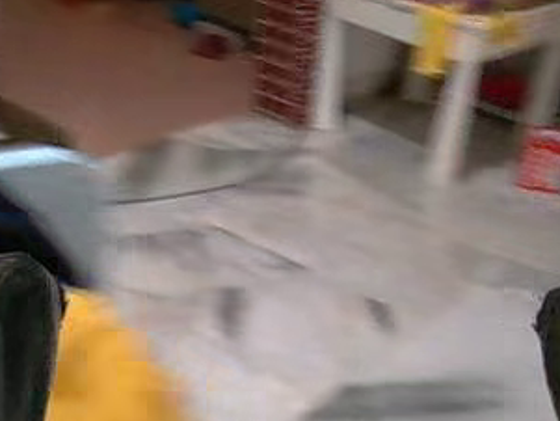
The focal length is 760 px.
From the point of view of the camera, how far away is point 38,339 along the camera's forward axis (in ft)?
0.297

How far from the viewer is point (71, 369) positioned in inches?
10.77

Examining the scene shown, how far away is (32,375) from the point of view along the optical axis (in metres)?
0.090

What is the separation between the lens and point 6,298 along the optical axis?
0.264 feet
